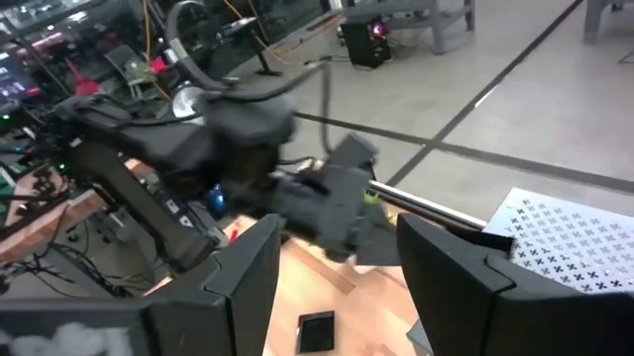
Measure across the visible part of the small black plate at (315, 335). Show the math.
Physical size ≈ 6.0 cm
Edge pixels: (298, 332), (334, 332)
Apparent size = 334 - 298 = 36 px
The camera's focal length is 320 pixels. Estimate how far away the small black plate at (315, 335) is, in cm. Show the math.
Distance = focal length · physical size / apparent size = 320 · 6.0 / 36 = 53.3 cm
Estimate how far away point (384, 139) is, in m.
2.39
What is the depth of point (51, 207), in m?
1.36
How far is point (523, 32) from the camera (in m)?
2.88
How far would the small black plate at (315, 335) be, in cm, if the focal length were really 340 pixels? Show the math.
Distance = focal length · physical size / apparent size = 340 · 6.0 / 36 = 56.7 cm
